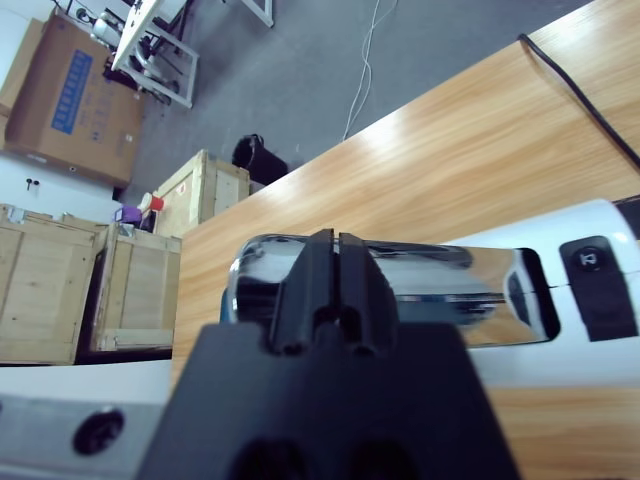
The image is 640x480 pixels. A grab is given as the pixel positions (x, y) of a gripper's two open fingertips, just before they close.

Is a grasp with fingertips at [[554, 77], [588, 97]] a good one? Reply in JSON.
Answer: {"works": false, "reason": "too_narrow"}

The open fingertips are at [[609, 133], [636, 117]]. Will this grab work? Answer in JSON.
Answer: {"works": false, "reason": "off_balance"}

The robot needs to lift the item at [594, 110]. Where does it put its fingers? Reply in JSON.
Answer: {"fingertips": [[553, 88], [577, 73]]}

